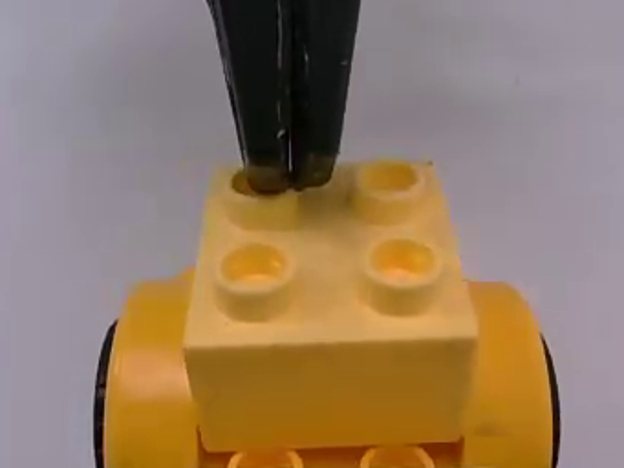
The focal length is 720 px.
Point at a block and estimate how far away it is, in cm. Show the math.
Pixel: (330, 372)
Edge pixels: (189, 311), (471, 299)
Size in pixels = √((471 − 189)² + (311 − 299)²) = 282 px
Physical size ≈ 3.2 cm
Distance = focal length × physical size ÷ size in pixels = 720 × 3.2 ÷ 282 = 8.2 cm
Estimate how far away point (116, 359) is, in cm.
9.0
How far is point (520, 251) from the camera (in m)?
0.150
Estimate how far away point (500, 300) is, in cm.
9.8
